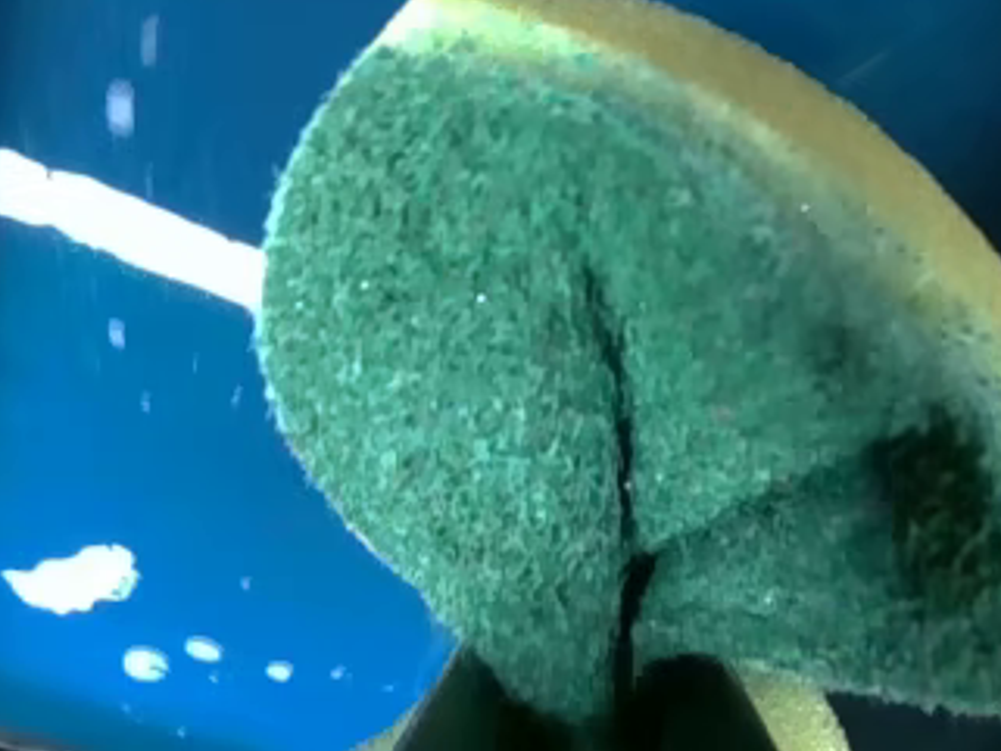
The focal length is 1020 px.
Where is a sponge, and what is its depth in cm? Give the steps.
Pixel: (687, 406)
Endpoints: (359, 58), (987, 712)
Span in pixels = √((987 − 359)² + (712 − 58)²) = 907 px
Real span ≈ 6.6 cm
Depth = focal length × real span ÷ span in pixels = 1020 × 6.6 ÷ 907 = 7.4 cm
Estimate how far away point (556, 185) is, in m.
0.073
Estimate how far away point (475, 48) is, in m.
0.074
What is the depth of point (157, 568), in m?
0.184
